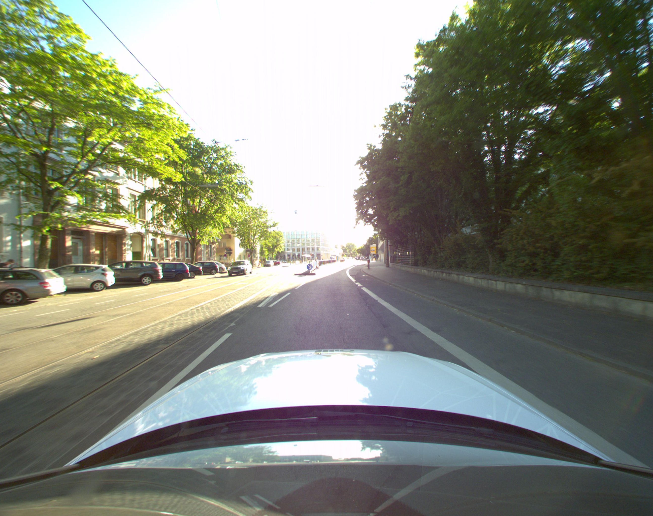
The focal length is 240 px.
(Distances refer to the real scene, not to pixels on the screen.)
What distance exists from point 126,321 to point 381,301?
7547 millimetres

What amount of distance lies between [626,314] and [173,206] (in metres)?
28.5

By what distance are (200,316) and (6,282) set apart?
9.70m

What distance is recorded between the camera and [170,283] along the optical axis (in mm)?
18646

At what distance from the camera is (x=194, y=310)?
303 inches

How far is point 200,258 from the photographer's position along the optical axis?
118ft

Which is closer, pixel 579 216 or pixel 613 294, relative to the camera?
pixel 613 294

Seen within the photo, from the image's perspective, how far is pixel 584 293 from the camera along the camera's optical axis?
245 inches

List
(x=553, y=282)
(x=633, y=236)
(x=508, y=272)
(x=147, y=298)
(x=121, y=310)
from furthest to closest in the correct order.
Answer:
(x=147, y=298) > (x=508, y=272) > (x=121, y=310) > (x=553, y=282) > (x=633, y=236)

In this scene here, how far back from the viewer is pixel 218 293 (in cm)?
1161

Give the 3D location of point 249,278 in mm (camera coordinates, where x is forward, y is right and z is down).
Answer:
(21326, -7118, 1845)

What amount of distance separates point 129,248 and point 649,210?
104ft

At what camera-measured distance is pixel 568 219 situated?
5864 mm

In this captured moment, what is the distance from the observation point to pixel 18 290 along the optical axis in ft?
32.1

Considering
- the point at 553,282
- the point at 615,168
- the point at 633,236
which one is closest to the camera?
the point at 615,168

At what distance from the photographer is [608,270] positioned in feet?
20.7

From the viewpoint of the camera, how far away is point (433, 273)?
646 inches

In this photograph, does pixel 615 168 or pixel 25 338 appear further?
pixel 25 338

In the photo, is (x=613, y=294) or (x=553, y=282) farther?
(x=553, y=282)

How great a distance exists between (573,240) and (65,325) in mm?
13791

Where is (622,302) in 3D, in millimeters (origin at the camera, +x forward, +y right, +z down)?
(5409, 6450, 1007)

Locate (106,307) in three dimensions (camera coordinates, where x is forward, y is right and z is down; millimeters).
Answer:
(8834, -8117, 1827)

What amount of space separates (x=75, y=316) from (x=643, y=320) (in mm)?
14343
